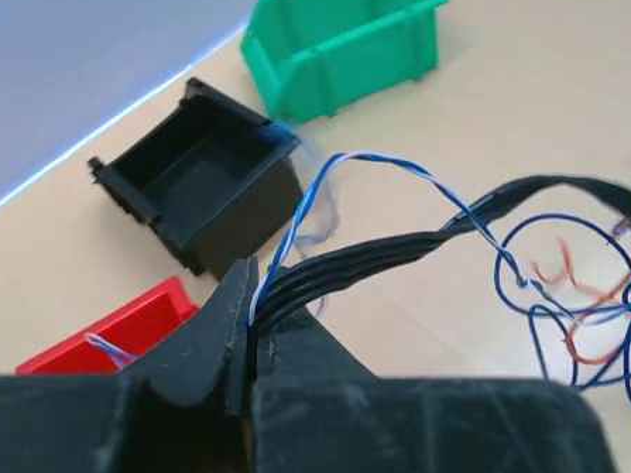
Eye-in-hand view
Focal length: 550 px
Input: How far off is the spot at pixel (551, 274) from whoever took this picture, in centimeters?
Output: 39.0 cm
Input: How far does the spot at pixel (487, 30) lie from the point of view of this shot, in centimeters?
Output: 54.2 cm
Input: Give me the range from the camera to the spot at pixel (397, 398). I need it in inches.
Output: 1.3 in
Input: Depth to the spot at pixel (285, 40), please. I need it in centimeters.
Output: 56.1 cm
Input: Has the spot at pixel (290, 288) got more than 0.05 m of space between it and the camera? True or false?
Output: true
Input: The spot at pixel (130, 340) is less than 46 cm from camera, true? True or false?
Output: true
